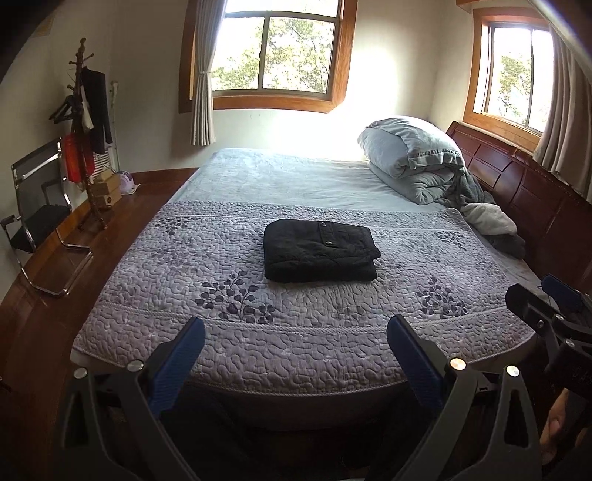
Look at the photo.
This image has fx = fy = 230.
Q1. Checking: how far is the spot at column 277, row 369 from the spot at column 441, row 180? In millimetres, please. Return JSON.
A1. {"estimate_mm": 1380}

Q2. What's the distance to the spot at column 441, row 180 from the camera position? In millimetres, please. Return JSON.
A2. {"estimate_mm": 1155}

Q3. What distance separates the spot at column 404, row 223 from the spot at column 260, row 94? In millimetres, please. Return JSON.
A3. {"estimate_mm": 1898}

